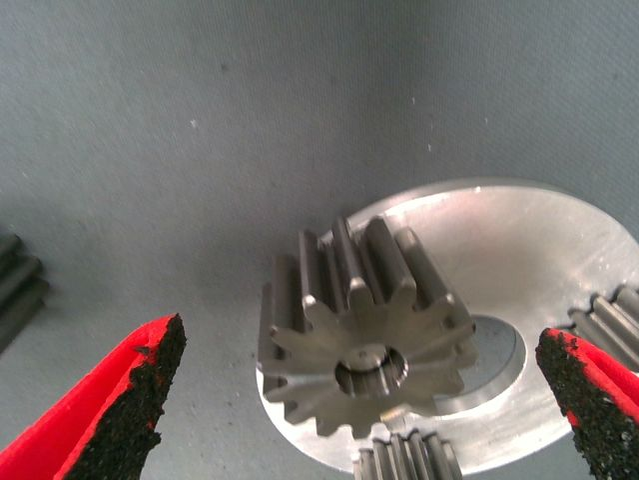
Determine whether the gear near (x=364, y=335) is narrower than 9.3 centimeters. yes
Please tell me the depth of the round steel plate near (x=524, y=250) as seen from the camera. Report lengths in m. 0.113 meters
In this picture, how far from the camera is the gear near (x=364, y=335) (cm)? 8.2 centimeters
